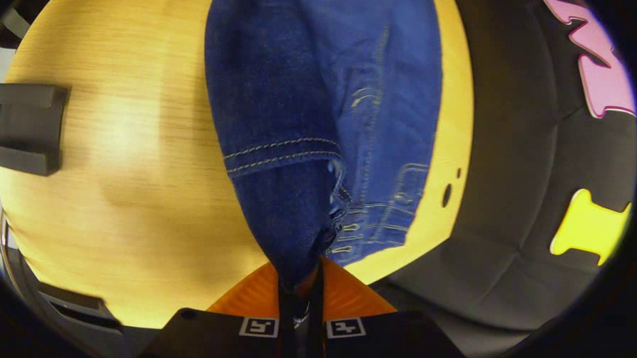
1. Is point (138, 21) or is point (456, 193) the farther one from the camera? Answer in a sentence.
The farther one is point (456, 193).
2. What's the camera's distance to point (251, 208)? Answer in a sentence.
Point (251, 208) sits about 11.5 cm away.
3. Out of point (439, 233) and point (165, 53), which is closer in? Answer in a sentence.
Point (165, 53) is nearer the lens.
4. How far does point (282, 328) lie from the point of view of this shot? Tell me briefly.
About 6.4 cm.
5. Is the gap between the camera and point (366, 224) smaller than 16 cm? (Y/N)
N.
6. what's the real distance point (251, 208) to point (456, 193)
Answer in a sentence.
It's about 54.5 cm.
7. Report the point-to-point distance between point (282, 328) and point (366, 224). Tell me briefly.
About 20.6 cm.
